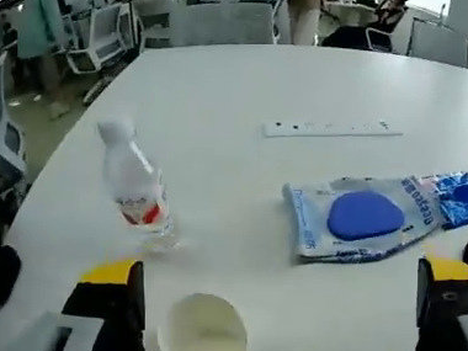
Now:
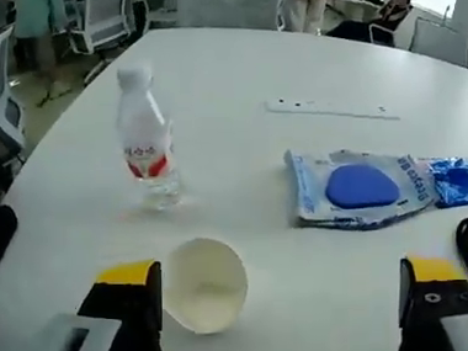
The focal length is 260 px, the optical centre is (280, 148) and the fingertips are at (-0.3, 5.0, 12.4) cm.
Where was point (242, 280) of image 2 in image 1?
[242, 334]
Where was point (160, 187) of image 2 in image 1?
[156, 232]
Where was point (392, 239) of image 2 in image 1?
[398, 268]
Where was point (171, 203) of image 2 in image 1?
[169, 245]
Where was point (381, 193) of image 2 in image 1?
[385, 221]
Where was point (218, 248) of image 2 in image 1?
[217, 303]
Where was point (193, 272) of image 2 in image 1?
[193, 327]
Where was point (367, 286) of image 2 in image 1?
[373, 319]
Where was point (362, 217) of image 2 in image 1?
[366, 248]
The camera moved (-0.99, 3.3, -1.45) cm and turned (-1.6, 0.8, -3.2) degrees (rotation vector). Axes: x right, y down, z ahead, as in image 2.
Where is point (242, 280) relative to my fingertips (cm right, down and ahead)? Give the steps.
In image 1: (242, 334)
Lens distortion: too large to triangulate
Depth by eye ≈ 18.1 cm
Right of the camera ≈ -3.0 cm
Down from the camera ≈ 10.2 cm
Offset = (right, down, depth) - fingertips = (-3.0, 10.2, 18.1) - (-0.3, 5.0, 12.4) = (-2.7, 5.2, 5.7) cm
Between the fingers? no
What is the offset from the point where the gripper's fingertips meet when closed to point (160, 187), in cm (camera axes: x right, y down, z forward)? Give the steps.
In image 1: (156, 232)
Lens distortion: too large to triangulate
Depth by eye ≈ 25.9 cm
Right of the camera ≈ -13.0 cm
Down from the camera ≈ 4.3 cm
Offset = (right, down, depth) - fingertips = (-13.0, 4.3, 25.9) - (-0.3, 5.0, 12.4) = (-12.7, -0.7, 13.5) cm
Between the fingers? no
